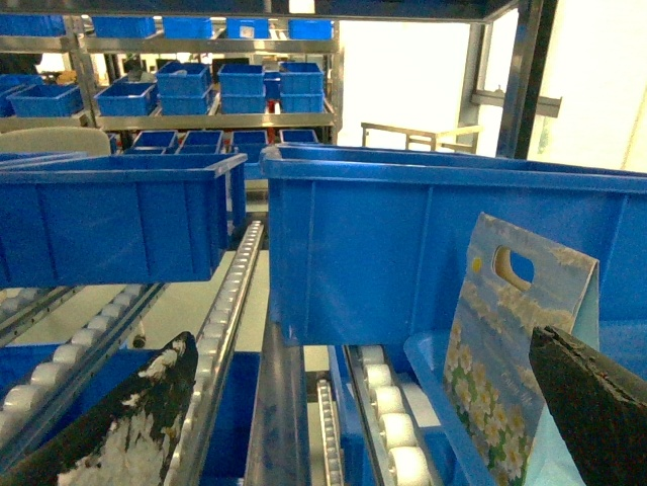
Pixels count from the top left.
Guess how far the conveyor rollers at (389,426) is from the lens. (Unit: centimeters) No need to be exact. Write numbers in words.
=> Thirty-two centimetres
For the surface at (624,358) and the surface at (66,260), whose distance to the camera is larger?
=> The surface at (66,260)
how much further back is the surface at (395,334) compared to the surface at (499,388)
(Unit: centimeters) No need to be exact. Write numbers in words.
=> Fourteen centimetres
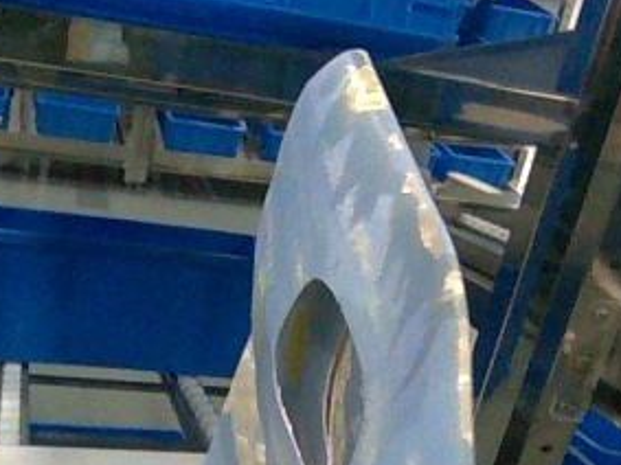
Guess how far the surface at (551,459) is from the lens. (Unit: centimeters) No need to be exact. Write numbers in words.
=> Eighty-eight centimetres
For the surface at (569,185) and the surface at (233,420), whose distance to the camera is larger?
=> The surface at (569,185)
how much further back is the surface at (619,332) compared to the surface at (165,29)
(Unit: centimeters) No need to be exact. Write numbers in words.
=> Twenty-four centimetres
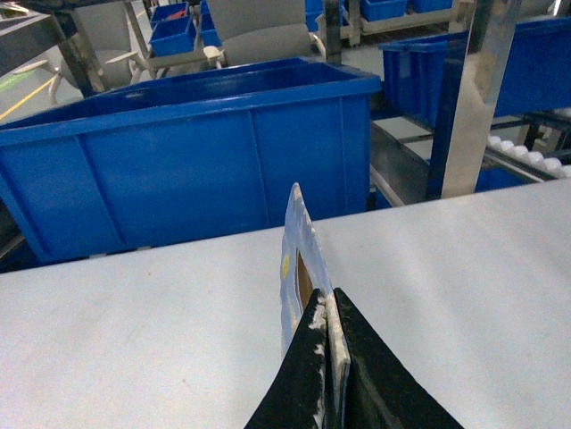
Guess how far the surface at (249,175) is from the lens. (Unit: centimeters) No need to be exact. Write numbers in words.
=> Forty-three centimetres
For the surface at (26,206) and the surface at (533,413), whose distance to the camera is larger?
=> The surface at (26,206)
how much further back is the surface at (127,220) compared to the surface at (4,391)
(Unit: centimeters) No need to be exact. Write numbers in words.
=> Seventeen centimetres
